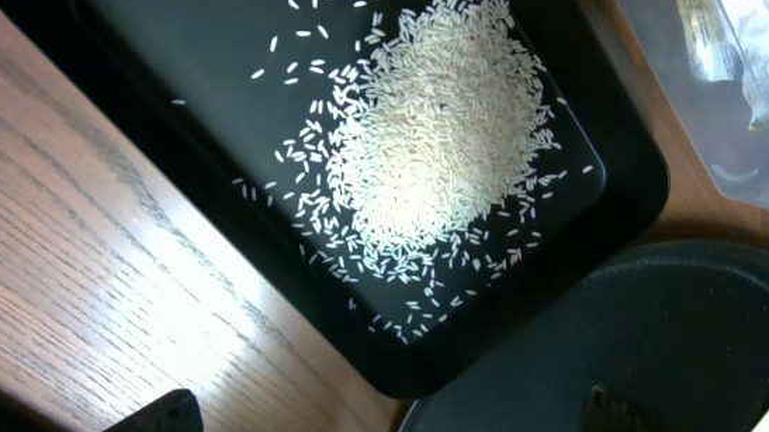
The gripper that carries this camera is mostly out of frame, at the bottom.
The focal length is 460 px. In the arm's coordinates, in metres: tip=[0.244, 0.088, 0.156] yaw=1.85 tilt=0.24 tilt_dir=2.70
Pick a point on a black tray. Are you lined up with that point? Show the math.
Black tray: at (146, 51)
Spot straight below the gripper: (344, 229)
Gap right in the picture: about -0.093 m
Gap up in the picture: about 0.089 m
Picture right, in the arm's axes = (cos(yaw), sin(yaw)) = (cos(1.85), sin(1.85)) = (-0.276, 0.961)
Picture up, in the arm's axes = (-sin(yaw), cos(yaw)) = (-0.961, -0.276)
Move = gap right * picture right + gap up * picture up = -0.093 * (-0.276, 0.961) + 0.089 * (-0.961, -0.276) = (-0.060, -0.114) m
Goal = tip + move = (0.244, 0.088) + (-0.060, -0.114) = (0.184, -0.026) m
Distance to move = sqrt((-0.060)^2 + (-0.114)^2) = 0.129 m
Lined up (within 0.02 m)? 0.129 >= 0.02, so no
